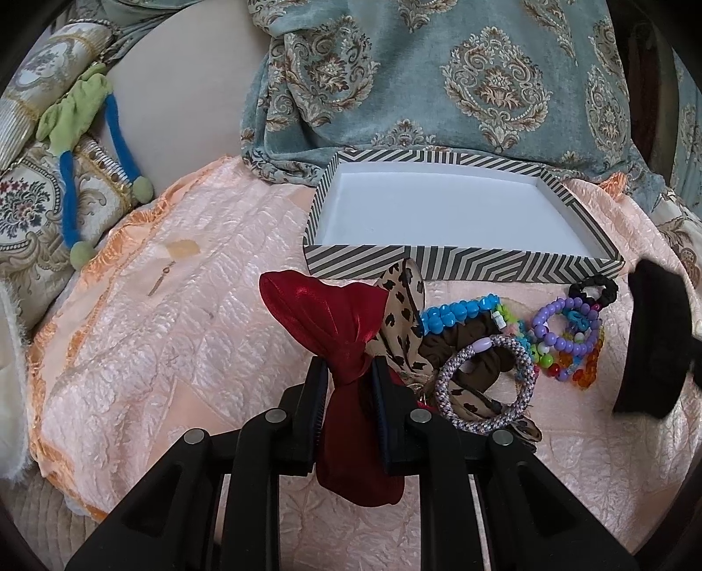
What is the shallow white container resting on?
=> A peach quilted cover
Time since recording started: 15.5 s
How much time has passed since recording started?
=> 15.5 seconds have passed since recording started.
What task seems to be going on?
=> Picking up hair accessories, perhaps to put in a tray
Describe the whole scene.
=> A black two-fingered gripper is in front of a shiny dark red fabric item, over a peach quilted cover. Behind it are a shallow white tray with black and white zigzag sides and a small pile of colourful beaded bands and fabric hair ties. Patterned blue-green fabric and ornate cushions fill the background.
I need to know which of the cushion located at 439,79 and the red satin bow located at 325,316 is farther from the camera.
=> the cushion
